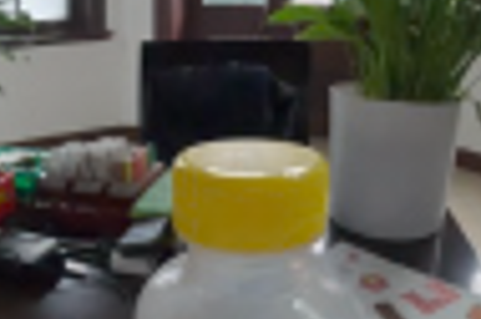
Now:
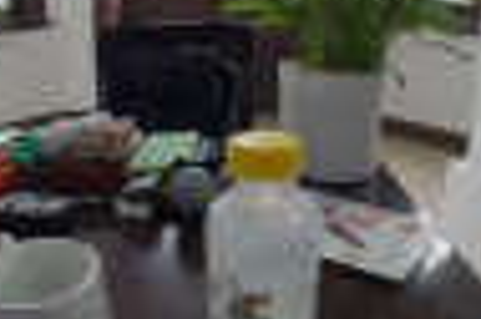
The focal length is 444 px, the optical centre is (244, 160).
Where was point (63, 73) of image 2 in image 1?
[121, 86]
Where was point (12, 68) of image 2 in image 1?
[66, 78]
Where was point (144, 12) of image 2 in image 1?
[207, 27]
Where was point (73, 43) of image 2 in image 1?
[133, 56]
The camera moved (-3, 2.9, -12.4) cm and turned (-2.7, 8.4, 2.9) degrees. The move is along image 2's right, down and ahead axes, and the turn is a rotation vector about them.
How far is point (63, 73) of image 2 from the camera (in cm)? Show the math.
Same point in image 1: (121, 86)
Lens distortion: too large to triangulate
Depth ≈ 332.9 cm
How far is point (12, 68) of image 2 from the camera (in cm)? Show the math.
Same point in image 1: (66, 78)
Lens distortion: too large to triangulate
Depth ≈ 298.7 cm
